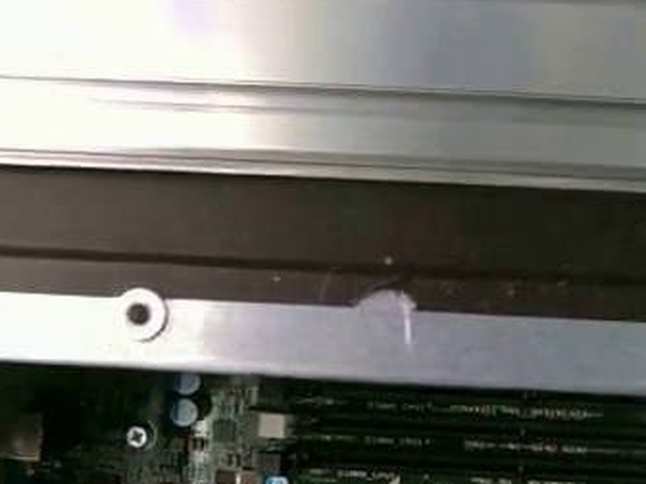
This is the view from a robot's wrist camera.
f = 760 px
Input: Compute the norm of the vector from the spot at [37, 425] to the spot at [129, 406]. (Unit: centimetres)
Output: 2.9 cm.
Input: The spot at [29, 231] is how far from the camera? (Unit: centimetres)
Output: 7.3 cm.
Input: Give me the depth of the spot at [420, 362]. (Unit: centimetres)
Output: 7.0 cm.
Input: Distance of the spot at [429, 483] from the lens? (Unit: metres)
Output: 0.212 m.
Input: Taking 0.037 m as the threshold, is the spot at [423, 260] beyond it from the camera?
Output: Yes.
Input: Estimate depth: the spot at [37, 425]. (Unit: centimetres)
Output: 20.0 cm.
